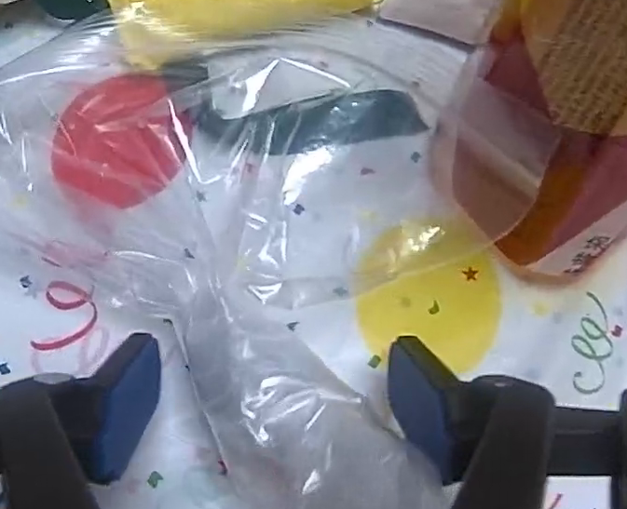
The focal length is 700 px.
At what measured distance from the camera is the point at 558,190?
15.6 centimetres

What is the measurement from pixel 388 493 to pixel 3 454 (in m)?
0.099

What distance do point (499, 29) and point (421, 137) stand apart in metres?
0.060

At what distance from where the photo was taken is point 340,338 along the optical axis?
178 millimetres

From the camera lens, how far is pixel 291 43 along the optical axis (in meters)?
0.210

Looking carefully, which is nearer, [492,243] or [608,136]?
[608,136]

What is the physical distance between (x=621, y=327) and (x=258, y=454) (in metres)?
0.108

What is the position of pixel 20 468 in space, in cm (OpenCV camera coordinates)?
(-3.4, 2.6, 7.5)

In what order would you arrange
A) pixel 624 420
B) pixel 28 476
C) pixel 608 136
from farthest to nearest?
pixel 608 136, pixel 624 420, pixel 28 476

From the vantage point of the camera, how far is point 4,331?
0.556 feet

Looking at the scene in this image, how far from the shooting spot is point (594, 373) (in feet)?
0.590

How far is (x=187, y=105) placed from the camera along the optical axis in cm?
20.1

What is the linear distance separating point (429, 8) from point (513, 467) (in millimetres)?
174

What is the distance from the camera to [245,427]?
0.162 metres

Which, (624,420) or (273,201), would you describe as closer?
(624,420)

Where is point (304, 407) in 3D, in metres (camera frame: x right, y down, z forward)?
(-0.002, 0.036, 0.161)

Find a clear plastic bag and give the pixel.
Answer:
(144, 151)

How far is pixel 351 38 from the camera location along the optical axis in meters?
0.221
